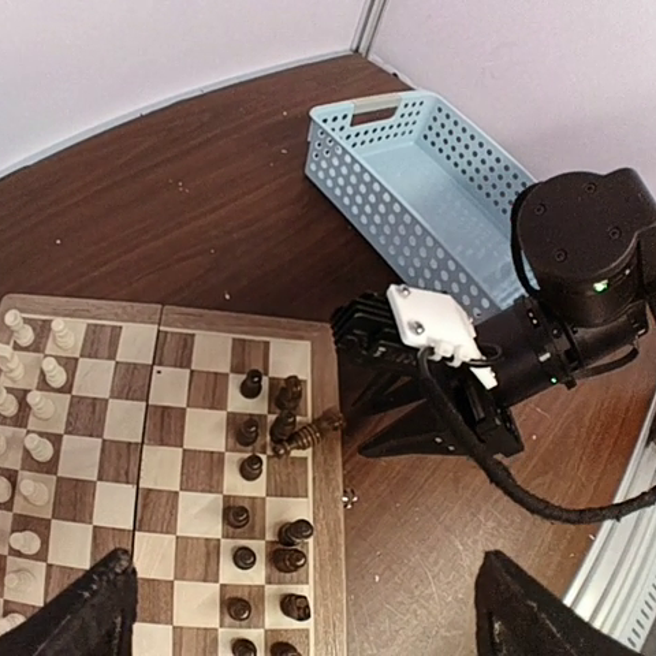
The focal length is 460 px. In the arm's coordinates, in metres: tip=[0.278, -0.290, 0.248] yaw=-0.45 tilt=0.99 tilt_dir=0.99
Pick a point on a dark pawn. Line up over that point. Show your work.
Dark pawn: at (253, 383)
Going straight down, the gripper lands at: (244, 589)
Offset right in the picture ≈ -0.003 m
Offset up in the picture ≈ 0.138 m
Picture right, in the arm's axes = (cos(yaw), sin(yaw)) = (cos(-0.45), sin(-0.45)) = (0.900, -0.435)
Picture up, in the arm's axes = (-sin(yaw), cos(yaw)) = (0.435, 0.900)
Move = offset right · picture right + offset up · picture up = -0.003 · (0.900, -0.435) + 0.138 · (0.435, 0.900) = (0.057, 0.126) m
Goal = tip + move = (0.278, -0.290) + (0.057, 0.126) = (0.335, -0.164) m
Distance to move = √(0.057² + 0.126²) = 0.138 m
Lined up already (within 0.02 m)? 0.138 ≥ 0.02, so no
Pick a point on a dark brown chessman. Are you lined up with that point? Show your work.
Dark brown chessman: at (289, 561)
Going straight down, the gripper lands at: (244, 589)
Offset right in the picture ≈ 0.027 m
Offset up in the picture ≈ 0.020 m
Picture right, in the arm's axes = (cos(yaw), sin(yaw)) = (cos(-0.45), sin(-0.45)) = (0.900, -0.435)
Picture up, in the arm's axes = (-sin(yaw), cos(yaw)) = (0.435, 0.900)
Move = offset right · picture right + offset up · picture up = 0.027 · (0.900, -0.435) + 0.020 · (0.435, 0.900) = (0.033, 0.006) m
Goal = tip + move = (0.278, -0.290) + (0.033, 0.006) = (0.311, -0.284) m
Distance to move = √(0.033² + 0.006²) = 0.034 m
Lined up (within 0.02 m)? 0.034 ≥ 0.02, so no
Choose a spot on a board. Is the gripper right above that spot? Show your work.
Board: at (141, 477)
Going straight down, the gripper lands at: (244, 589)
Offset right in the picture ≈ -0.075 m
Offset up in the picture ≈ 0.068 m
Picture right, in the arm's axes = (cos(yaw), sin(yaw)) = (cos(-0.45), sin(-0.45)) = (0.900, -0.435)
Picture up, in the arm's axes = (-sin(yaw), cos(yaw)) = (0.435, 0.900)
Move = offset right · picture right + offset up · picture up = -0.075 · (0.900, -0.435) + 0.068 · (0.435, 0.900) = (-0.038, 0.094) m
Goal = tip + move = (0.278, -0.290) + (-0.038, 0.094) = (0.240, -0.196) m
Distance to move = √((-0.038)² + 0.094²) = 0.101 m
Lined up (within 0.02 m)? 0.101 ≥ 0.02, so no
